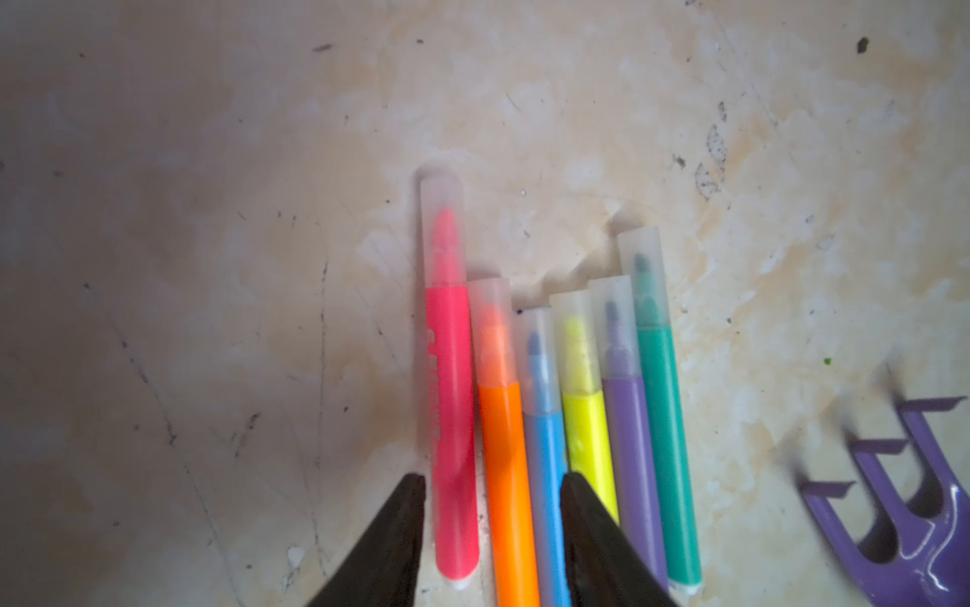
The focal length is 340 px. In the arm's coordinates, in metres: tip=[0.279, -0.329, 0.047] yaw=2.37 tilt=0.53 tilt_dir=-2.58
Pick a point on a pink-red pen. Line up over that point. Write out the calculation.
Pink-red pen: pixel (451, 419)
Spot straight below the gripper: (480, 455)
Offset right in the picture ≈ -0.010 m
Offset up in the picture ≈ 0.014 m
Picture right, in the arm's axes = (cos(yaw), sin(yaw)) = (cos(2.37), sin(2.37)) = (-0.717, 0.697)
Picture up, in the arm's axes = (-sin(yaw), cos(yaw)) = (-0.697, -0.717)
Move = offset right × picture right + offset up × picture up = -0.010 × (-0.717, 0.697) + 0.014 × (-0.697, -0.717) = (-0.003, -0.017) m
Target = tip + move = (0.279, -0.329) + (-0.003, -0.017) = (0.276, -0.346) m
Length of the move = √((-0.003)² + (-0.017)²) = 0.017 m
Lined up before the move (within 0.02 m)? 0.017 < 0.02, so yes
